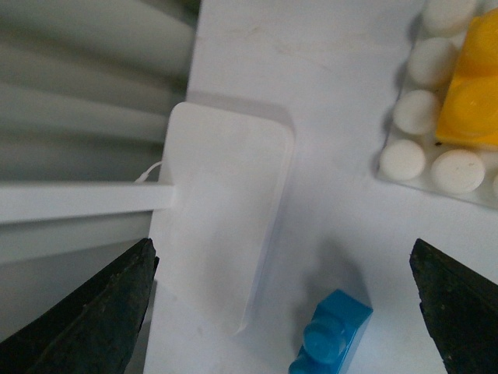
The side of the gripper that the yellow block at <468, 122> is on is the right.
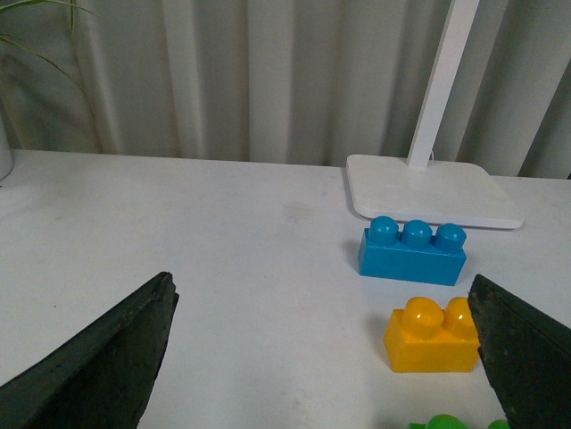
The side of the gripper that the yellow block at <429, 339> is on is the right.
